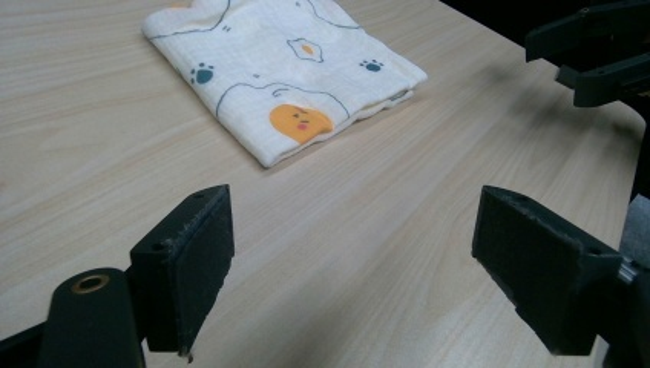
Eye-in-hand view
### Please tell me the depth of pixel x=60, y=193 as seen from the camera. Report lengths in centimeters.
~14.4 centimeters.

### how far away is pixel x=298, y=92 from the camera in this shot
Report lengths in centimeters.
~20.8 centimeters.

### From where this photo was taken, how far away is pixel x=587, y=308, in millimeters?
~63 millimeters.

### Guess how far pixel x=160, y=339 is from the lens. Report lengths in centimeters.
~6.4 centimeters.

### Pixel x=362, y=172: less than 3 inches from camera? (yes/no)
No.

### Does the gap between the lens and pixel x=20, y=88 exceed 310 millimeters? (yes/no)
No.

